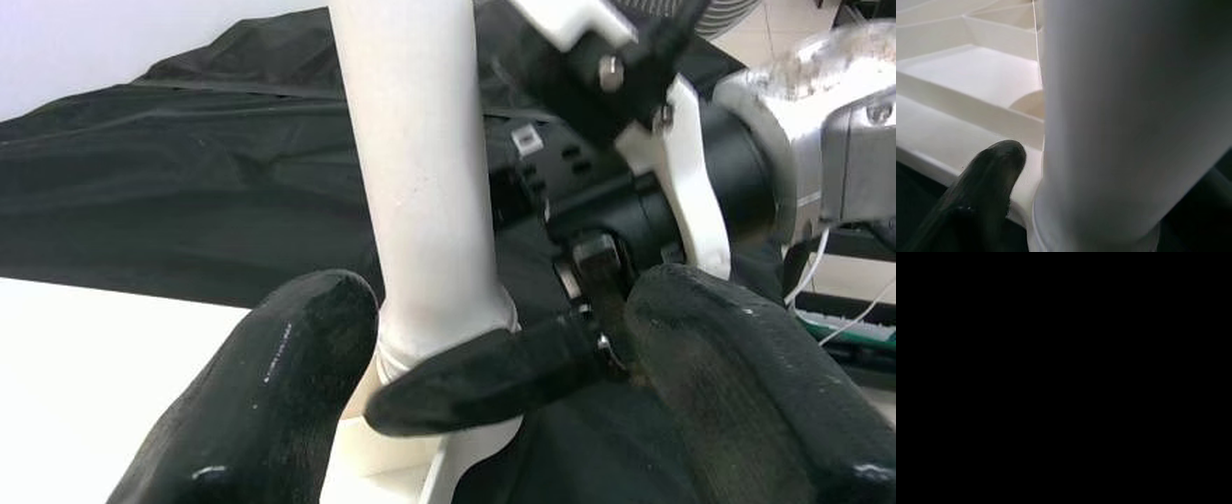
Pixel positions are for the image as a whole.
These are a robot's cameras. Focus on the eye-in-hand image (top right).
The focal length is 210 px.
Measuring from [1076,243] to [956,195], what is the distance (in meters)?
0.041

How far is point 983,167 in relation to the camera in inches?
2.66

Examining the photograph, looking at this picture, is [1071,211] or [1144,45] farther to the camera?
[1071,211]

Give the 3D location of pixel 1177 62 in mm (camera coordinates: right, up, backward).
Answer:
(22, 12, -41)

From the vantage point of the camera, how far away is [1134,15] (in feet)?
0.120

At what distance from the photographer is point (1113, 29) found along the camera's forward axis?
3.8 centimetres

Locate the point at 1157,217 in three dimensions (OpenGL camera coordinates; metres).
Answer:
(0.029, -0.029, -0.065)

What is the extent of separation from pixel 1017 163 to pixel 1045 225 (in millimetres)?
25

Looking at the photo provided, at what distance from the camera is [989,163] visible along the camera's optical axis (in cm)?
7.0

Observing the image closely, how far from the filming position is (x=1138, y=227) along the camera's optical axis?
0.216ft

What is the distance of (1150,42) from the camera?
3.9 cm

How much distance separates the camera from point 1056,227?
2.86 inches

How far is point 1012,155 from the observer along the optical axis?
0.079 m

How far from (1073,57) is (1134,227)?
54mm

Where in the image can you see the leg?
(1126, 105)

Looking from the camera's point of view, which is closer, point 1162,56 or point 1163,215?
point 1162,56
